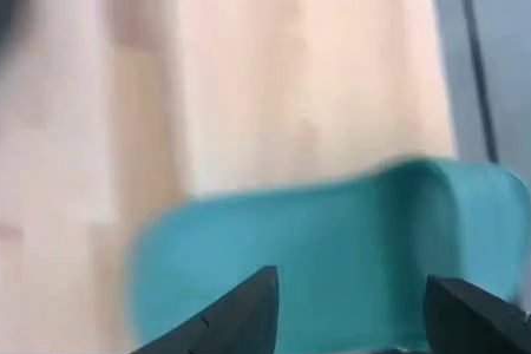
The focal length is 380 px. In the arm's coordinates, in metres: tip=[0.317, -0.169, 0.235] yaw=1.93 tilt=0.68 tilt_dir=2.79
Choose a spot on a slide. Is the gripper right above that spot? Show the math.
Slide: at (338, 260)
Where the gripper would land: (190, 269)
Error right in the picture ≈ 0.043 m
Error up in the picture ≈ 0.006 m
Picture right, in the arm's axes = (cos(yaw), sin(yaw)) = (cos(1.93), sin(1.93)) = (-0.352, 0.936)
Picture up, in the arm's axes = (-sin(yaw), cos(yaw)) = (-0.936, -0.352)
Move = error right · picture right + error up · picture up = 0.043 · (-0.352, 0.936) + 0.006 · (-0.936, -0.352) = (-0.021, 0.038) m
New position = tip + move = (0.317, -0.169) + (-0.021, 0.038) = (0.296, -0.131) m
Distance to move = √((-0.021)² + 0.038²) = 0.043 m
Lined up (within 0.02 m)? 0.043 ≥ 0.02, so no
